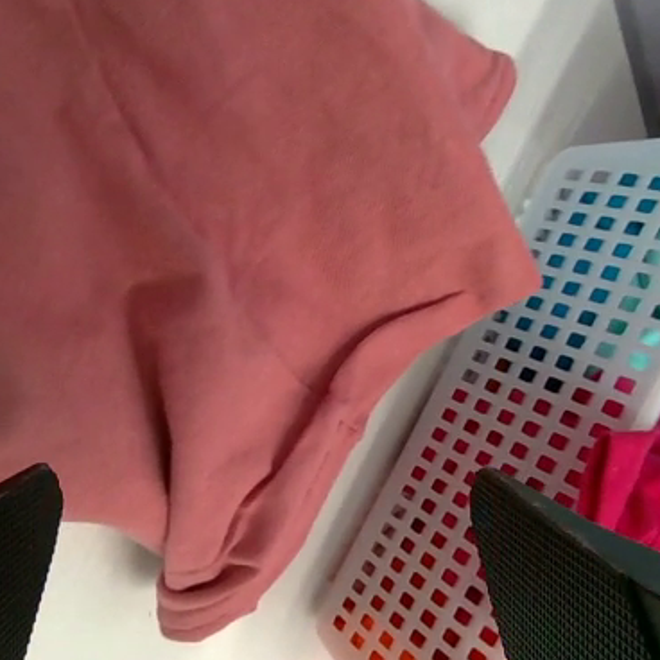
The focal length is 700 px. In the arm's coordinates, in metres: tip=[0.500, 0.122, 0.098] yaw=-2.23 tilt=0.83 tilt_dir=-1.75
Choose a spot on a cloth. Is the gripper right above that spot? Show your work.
Cloth: at (124, 226)
Spot straight below the gripper: (89, 366)
Offset right in the image ≈ 0.017 m
Offset up in the image ≈ 0.036 m
Image right, in the arm's axes = (cos(yaw), sin(yaw)) = (cos(-2.23), sin(-2.23)) = (-0.612, -0.790)
Image up, in the arm's axes = (-sin(yaw), cos(yaw)) = (0.790, -0.612)
Move = offset right × image right + offset up × image up = 0.017 × (-0.612, -0.790) + 0.036 × (0.790, -0.612) = (0.018, -0.035) m
Goal = tip + move = (0.500, 0.122) + (0.018, -0.035) = (0.518, 0.087) m
Length of the move = √(0.018² + (-0.035)²) = 0.039 m
Lined up (within 0.02 m)? 0.039 ≥ 0.02, so no
